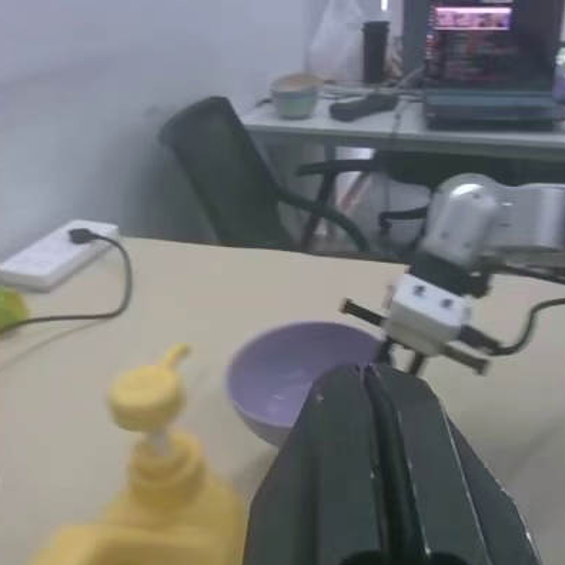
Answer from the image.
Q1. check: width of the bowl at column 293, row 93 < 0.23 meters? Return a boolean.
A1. true

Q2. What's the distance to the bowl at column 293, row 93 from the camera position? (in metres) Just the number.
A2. 1.43

